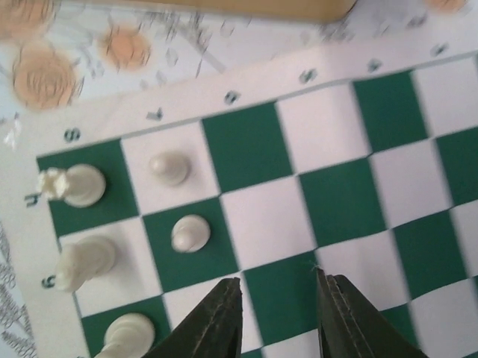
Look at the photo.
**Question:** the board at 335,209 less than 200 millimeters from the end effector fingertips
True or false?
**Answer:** True

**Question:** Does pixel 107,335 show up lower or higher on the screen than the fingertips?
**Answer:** Lower

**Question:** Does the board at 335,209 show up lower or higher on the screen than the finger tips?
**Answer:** Higher

